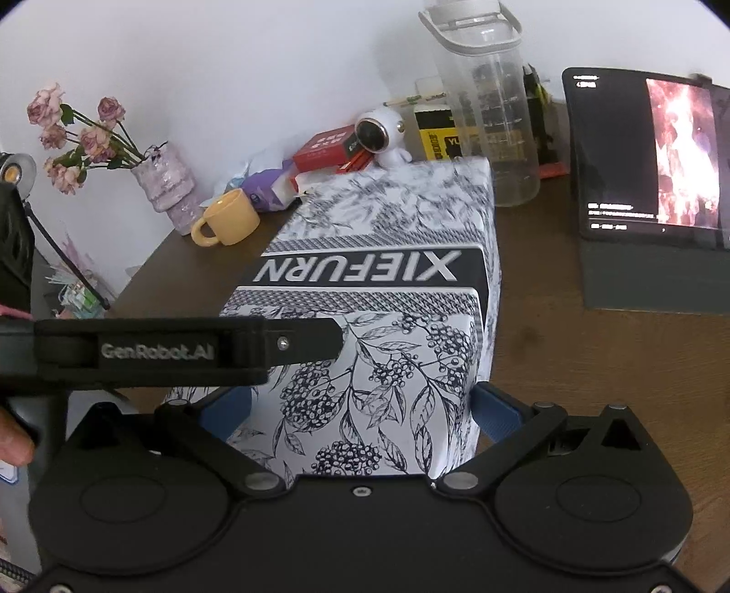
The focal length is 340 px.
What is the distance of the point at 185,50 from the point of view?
49.6 centimetres

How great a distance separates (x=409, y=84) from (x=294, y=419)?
0.533 m

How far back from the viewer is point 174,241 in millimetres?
577

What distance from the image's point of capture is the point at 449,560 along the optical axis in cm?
3.8

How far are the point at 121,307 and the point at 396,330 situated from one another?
0.552 m

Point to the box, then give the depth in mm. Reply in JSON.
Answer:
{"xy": [379, 292], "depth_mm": 150}

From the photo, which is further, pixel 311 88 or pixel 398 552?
pixel 311 88

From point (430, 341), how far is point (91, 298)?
1.998 m

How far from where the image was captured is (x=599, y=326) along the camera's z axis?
0.625 ft

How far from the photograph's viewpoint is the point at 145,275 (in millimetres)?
528

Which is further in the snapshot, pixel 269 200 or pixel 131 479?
pixel 269 200

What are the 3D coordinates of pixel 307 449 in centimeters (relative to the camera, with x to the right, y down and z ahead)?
(-1.9, 5.1, 11.3)

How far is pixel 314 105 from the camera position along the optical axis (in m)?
0.554

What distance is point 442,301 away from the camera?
5.37 inches

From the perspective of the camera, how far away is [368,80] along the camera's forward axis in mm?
486

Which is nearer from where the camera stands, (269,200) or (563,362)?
(563,362)

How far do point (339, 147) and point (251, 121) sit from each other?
1.033ft

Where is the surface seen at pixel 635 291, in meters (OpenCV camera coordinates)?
(0.201, -0.010, 0.194)
